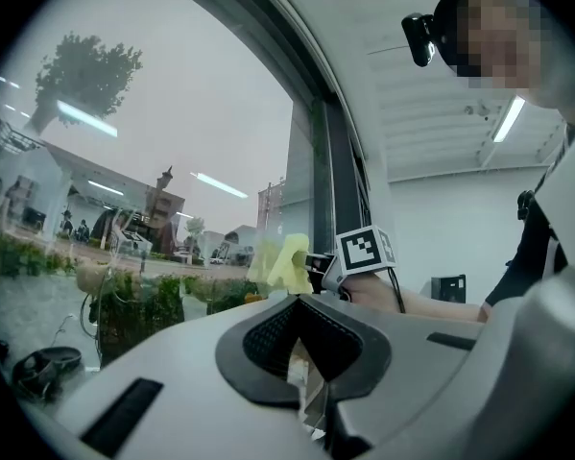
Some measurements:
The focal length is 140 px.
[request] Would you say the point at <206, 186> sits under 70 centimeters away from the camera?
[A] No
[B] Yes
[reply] B
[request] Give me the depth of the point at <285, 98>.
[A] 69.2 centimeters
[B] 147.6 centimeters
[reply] A
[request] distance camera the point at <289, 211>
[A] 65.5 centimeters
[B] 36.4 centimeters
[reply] A
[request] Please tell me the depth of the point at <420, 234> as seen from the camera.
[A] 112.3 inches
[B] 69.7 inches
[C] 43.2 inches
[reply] B
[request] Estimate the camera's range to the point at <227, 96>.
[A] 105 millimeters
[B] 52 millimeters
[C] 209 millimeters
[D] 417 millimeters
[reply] D
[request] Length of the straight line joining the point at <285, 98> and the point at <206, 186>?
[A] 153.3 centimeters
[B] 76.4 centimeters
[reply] B
